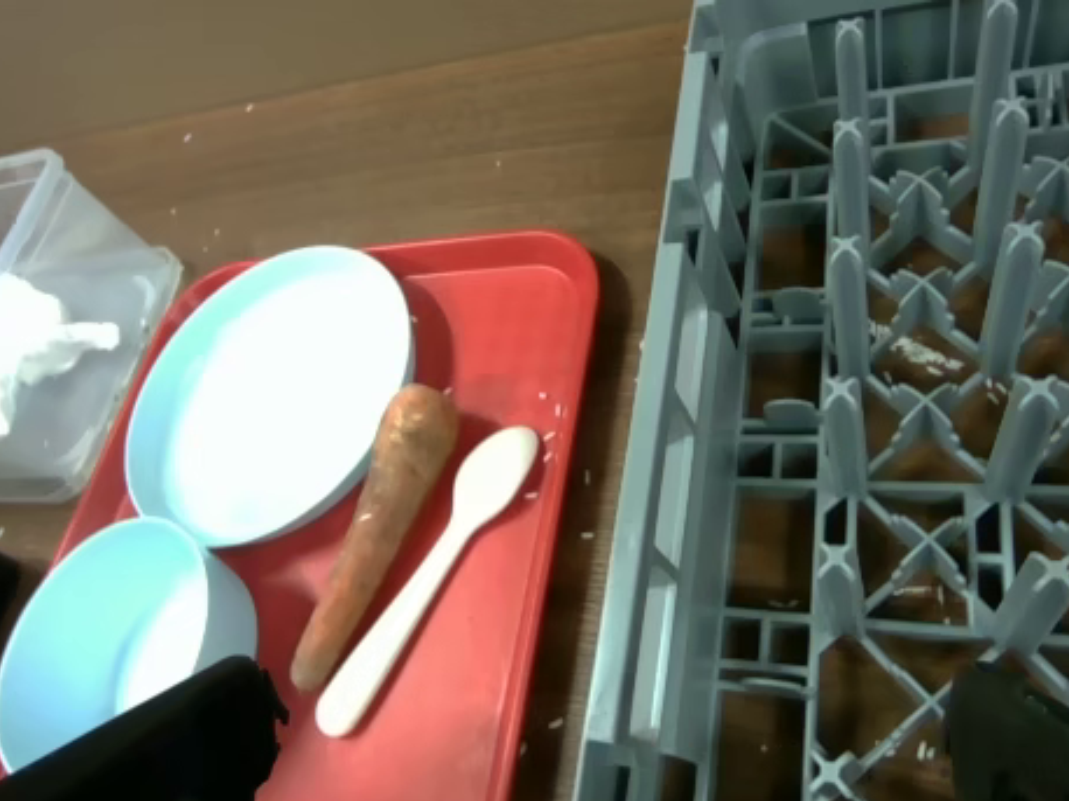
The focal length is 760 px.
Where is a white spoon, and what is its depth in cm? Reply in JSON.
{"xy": [498, 465], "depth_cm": 35.3}
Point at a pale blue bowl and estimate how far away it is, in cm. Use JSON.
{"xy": [138, 615], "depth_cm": 37.7}
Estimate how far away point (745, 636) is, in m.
0.28
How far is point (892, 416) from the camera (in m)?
0.30
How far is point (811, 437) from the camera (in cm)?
30.0
